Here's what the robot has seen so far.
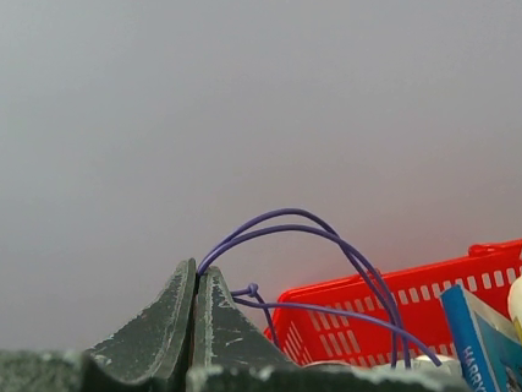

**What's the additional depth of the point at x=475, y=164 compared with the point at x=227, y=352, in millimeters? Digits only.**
687

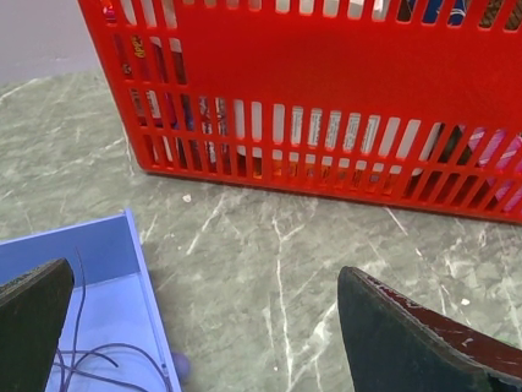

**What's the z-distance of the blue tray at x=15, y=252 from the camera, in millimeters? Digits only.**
329

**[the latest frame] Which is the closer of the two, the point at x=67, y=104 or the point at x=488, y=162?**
point at x=488, y=162

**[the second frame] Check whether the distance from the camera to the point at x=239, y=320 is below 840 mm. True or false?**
True.

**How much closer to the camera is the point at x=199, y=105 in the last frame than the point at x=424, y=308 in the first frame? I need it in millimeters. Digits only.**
314

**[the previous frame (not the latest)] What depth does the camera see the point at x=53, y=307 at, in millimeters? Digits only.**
686

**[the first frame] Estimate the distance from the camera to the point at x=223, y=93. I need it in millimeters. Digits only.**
659

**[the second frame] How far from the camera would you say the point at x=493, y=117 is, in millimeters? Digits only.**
363

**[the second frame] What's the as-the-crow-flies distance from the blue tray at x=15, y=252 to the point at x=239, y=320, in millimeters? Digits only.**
174

